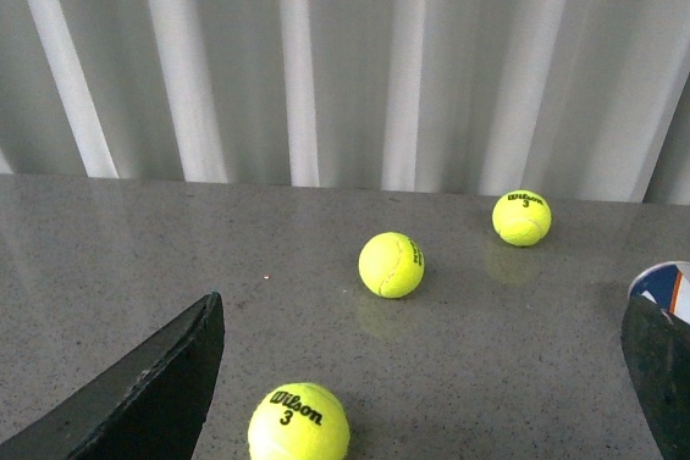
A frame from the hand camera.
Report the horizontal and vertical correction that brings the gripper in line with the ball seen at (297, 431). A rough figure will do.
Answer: Left by 58 mm / down by 206 mm.
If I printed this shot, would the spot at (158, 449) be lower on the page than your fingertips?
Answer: Yes.
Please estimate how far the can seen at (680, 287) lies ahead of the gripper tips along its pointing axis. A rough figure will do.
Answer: Approx. 235 mm.
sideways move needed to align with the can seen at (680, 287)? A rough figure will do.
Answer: Right by 243 mm.
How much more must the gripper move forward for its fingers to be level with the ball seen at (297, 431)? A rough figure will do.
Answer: Approx. 120 mm.
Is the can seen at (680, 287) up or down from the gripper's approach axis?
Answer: Down.
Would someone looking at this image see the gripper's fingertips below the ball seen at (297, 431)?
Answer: No.
